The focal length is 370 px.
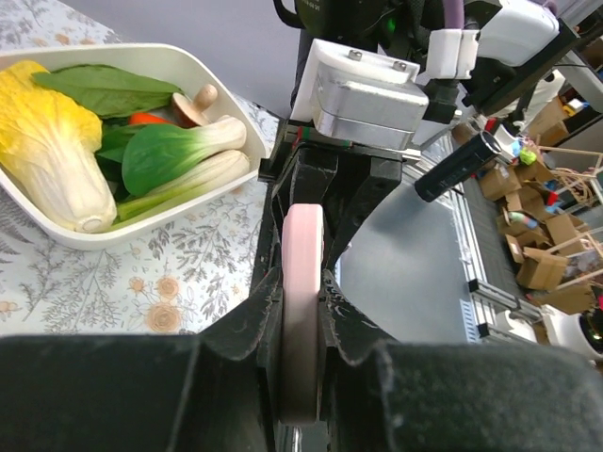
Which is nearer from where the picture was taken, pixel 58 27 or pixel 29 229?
pixel 29 229

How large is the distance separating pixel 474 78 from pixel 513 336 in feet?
2.099

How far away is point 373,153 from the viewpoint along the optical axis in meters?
0.204

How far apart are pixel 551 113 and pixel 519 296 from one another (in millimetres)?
2030

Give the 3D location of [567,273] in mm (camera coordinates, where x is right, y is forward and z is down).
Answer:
(2063, 2831, 344)

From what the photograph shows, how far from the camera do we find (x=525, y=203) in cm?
323.8

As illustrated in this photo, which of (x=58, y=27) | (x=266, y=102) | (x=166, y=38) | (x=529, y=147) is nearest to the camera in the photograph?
(x=58, y=27)

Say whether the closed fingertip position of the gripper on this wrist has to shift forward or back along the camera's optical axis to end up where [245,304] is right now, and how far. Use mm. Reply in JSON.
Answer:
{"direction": "back", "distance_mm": 47}

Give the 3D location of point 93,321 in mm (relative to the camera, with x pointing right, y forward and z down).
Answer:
(-241, 420, 106)

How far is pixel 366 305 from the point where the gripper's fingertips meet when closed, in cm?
53.7

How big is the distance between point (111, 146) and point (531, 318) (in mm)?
991

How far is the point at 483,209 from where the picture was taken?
3.153 metres

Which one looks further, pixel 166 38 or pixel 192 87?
pixel 166 38

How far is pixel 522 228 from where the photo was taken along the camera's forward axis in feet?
9.808

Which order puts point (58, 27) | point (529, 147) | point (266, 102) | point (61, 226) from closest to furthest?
point (61, 226)
point (58, 27)
point (266, 102)
point (529, 147)

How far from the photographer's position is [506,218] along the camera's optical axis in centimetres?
307.9

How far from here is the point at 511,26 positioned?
337 mm

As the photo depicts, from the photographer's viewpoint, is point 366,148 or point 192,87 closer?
point 366,148

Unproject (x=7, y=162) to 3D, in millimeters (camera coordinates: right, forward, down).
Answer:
(-326, 400, -74)

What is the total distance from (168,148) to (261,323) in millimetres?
454

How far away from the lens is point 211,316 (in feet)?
1.638

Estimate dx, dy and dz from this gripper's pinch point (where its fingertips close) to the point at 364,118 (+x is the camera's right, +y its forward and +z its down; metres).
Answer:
(0.027, -0.002, -0.064)

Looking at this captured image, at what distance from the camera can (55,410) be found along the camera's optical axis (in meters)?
0.030

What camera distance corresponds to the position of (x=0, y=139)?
396 millimetres

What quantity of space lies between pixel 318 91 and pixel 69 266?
0.413 metres

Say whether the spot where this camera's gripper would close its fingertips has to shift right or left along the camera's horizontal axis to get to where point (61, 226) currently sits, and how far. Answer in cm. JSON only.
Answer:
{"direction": "left", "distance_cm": 25.3}

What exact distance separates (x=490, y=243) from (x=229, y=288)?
2859 millimetres
